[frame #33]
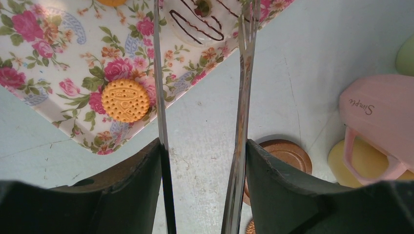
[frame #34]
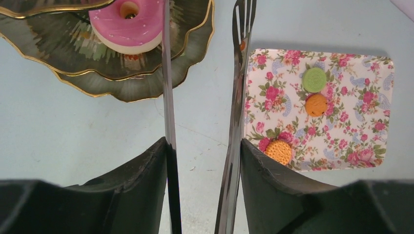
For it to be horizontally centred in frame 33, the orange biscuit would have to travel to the right.
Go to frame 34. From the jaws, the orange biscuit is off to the right as seen in the photo.
